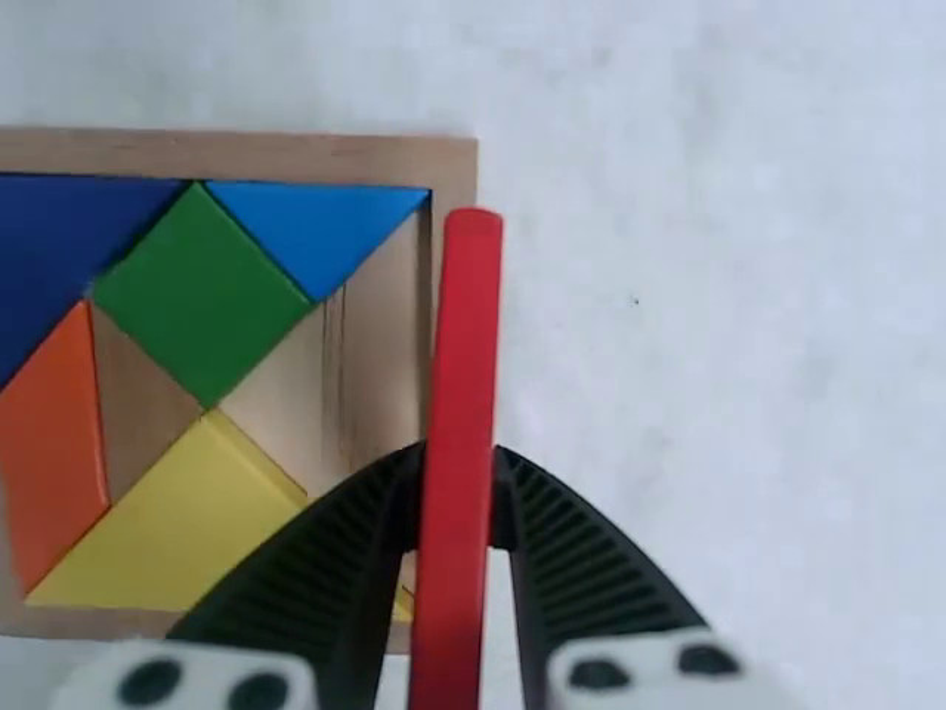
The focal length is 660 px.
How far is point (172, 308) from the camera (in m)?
0.142
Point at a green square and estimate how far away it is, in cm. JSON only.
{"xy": [200, 289], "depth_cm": 14.0}
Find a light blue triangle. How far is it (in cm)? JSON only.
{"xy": [318, 224], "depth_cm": 13.7}
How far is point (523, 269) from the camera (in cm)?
14.5
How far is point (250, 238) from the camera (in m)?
0.138
